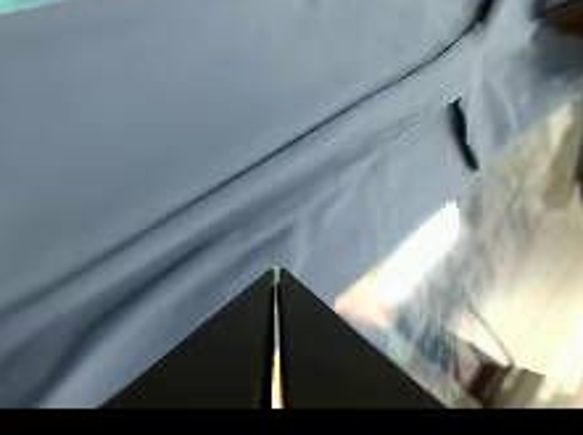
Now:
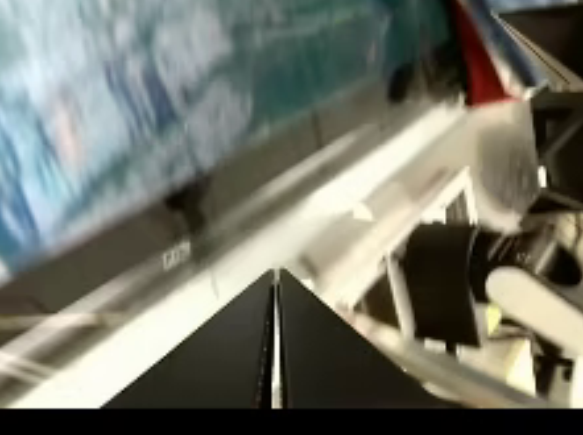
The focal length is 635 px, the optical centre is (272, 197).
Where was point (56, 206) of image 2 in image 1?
out of view
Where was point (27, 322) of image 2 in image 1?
out of view
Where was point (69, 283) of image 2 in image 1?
out of view
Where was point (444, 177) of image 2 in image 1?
out of view
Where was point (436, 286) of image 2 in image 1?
out of view
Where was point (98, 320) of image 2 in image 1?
out of view
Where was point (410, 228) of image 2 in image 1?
out of view
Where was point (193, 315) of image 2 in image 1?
out of view
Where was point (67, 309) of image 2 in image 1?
out of view
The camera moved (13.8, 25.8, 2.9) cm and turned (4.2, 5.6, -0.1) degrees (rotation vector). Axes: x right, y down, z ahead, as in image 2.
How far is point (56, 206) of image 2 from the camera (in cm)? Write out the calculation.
Match in image 1: out of view, so can't triangulate
Depth by eye ≈ 37.8 cm
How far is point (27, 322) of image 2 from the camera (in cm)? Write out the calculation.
Match in image 1: out of view, so can't triangulate
Depth by eye ≈ 36.6 cm
